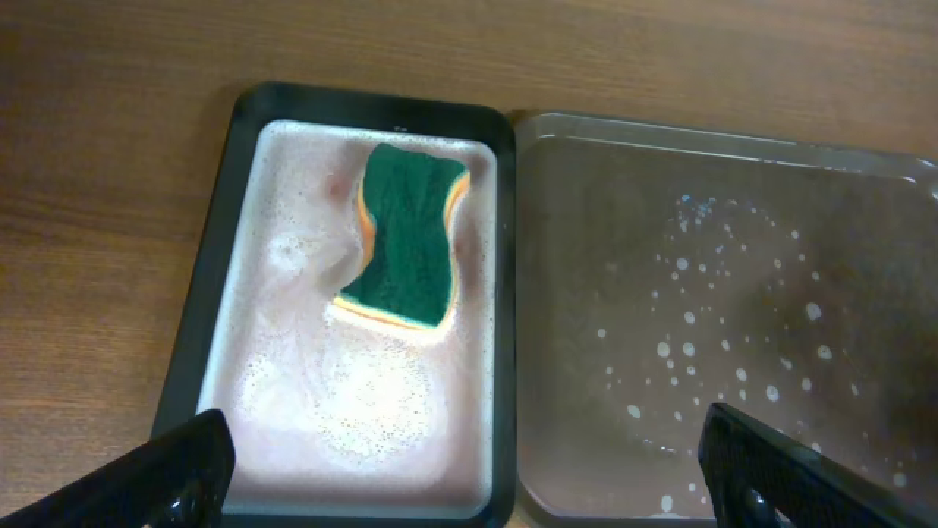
Tell me if the small sponge tray at column 220, row 220 is further right than the fingers.
Options: No | Yes
No
Would moving the gripper 100 mm in its pointing direction leave it still before the small sponge tray at column 220, row 220?
Options: Yes | No
Yes
